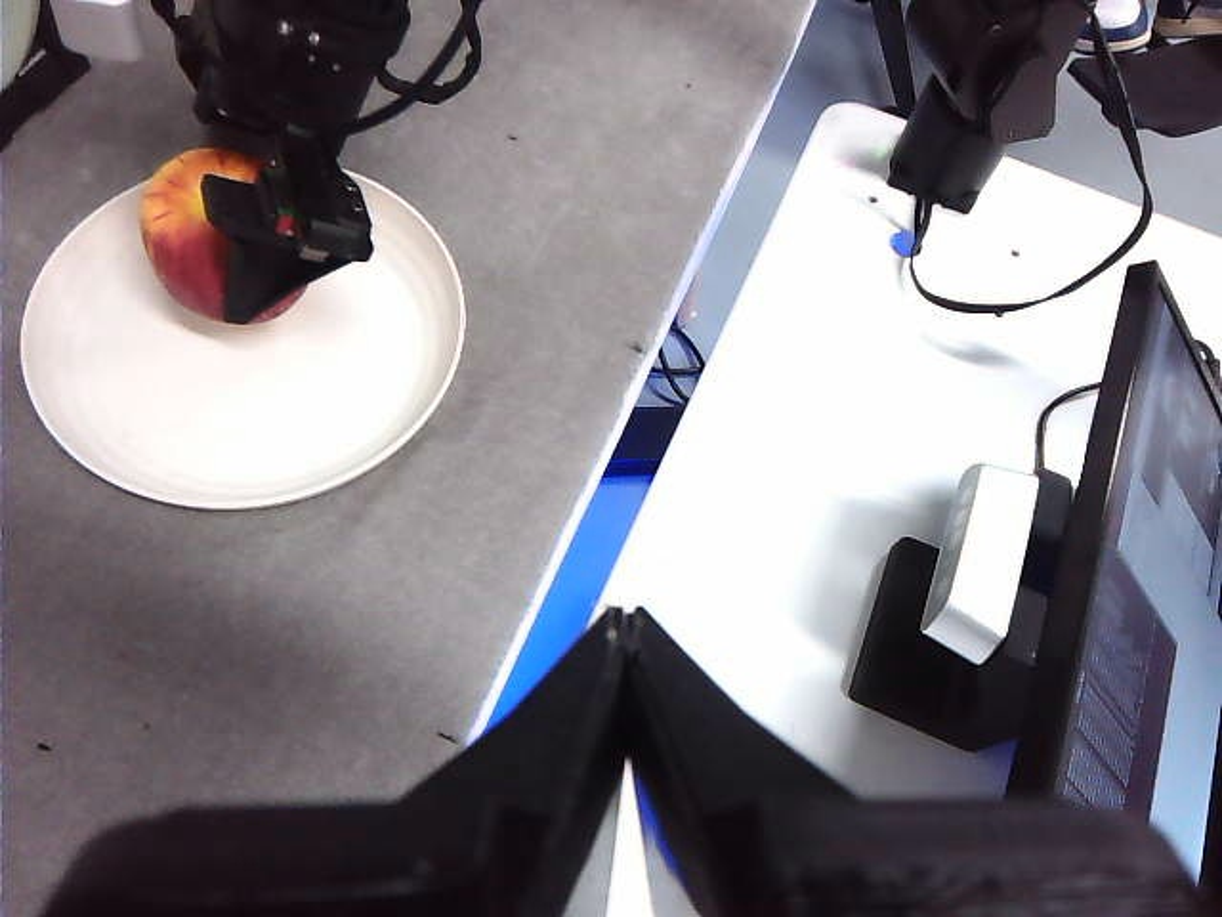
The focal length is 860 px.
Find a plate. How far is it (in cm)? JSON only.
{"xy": [230, 409], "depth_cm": 42.6}
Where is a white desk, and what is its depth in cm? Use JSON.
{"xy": [823, 480], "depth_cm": 47.2}
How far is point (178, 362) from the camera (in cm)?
43.3
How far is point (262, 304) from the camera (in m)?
0.413
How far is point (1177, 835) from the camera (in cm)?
33.5
